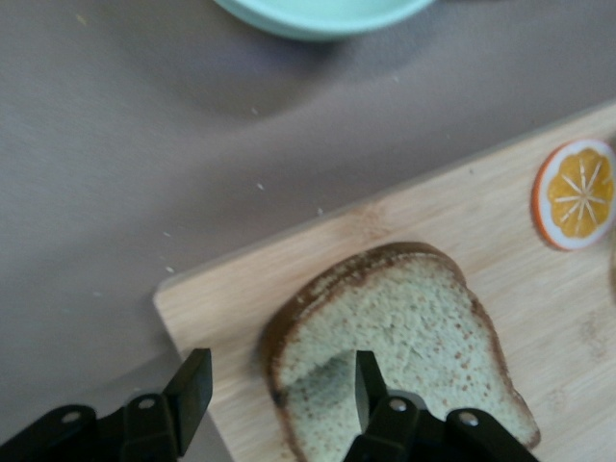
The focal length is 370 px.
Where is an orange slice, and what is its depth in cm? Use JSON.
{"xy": [574, 204], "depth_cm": 19.4}
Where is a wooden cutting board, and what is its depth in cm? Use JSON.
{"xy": [549, 298], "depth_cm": 20.5}
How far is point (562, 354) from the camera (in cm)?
21.6
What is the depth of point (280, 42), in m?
0.160
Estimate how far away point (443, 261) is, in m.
0.166
